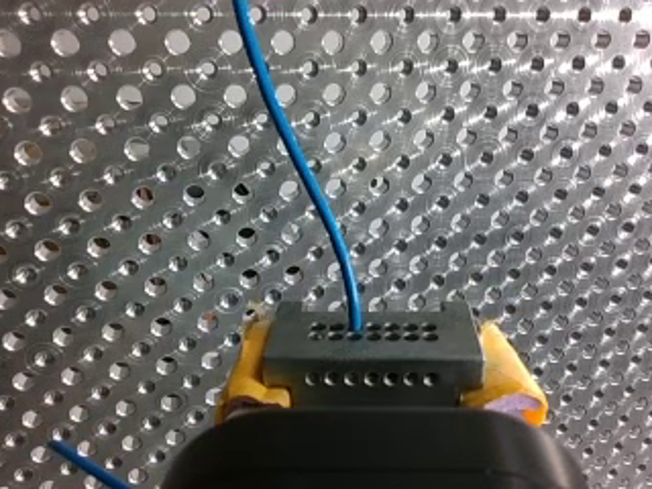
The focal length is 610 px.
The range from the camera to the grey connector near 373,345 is 4.6 inches.
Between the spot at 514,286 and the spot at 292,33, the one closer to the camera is the spot at 292,33.
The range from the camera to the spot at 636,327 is 12.9 inches.
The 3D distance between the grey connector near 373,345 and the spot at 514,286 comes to 8.1 inches.
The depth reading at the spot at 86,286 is 10.5 inches.
